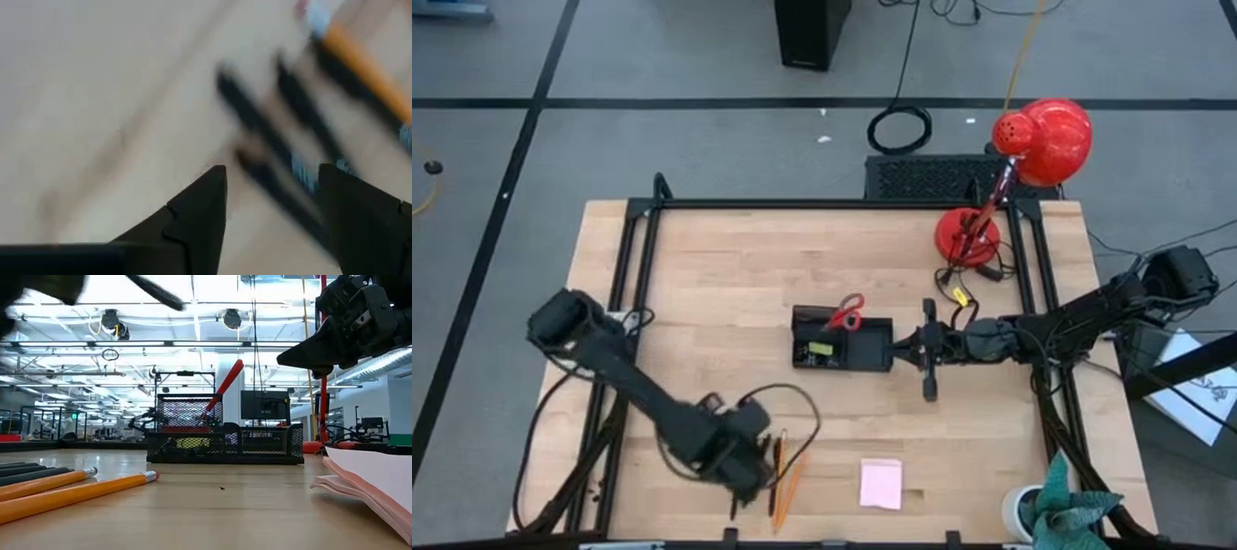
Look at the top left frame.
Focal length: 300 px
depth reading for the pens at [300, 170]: 16.0 cm
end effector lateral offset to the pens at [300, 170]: 2.1 cm to the right
